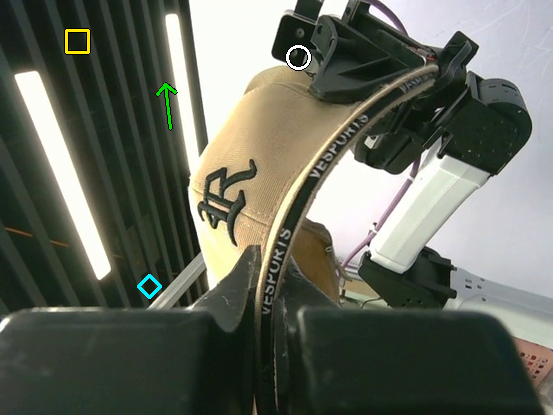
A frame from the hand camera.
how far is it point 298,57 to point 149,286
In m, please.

2.57m

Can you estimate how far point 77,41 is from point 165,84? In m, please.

0.66m

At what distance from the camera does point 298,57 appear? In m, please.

0.32m

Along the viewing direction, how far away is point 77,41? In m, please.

1.71m

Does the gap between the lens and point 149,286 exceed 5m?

No

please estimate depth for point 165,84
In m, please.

2.31m

